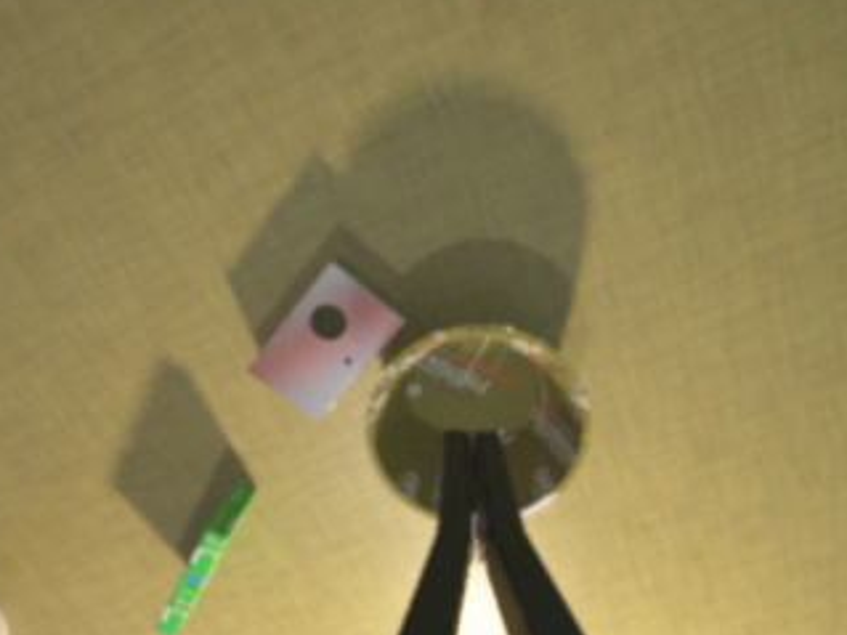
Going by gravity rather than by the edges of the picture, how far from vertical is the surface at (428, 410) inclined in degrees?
89°
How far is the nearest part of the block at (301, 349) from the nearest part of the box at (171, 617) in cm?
8.2 cm
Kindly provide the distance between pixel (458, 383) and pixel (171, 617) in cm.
23.4 cm
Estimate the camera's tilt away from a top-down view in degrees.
15°
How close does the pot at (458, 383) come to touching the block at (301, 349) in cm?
1.0 cm
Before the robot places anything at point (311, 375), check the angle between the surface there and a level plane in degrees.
0°
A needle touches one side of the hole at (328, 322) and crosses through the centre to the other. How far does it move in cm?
2.2 cm
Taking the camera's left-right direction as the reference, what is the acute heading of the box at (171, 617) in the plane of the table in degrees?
60°
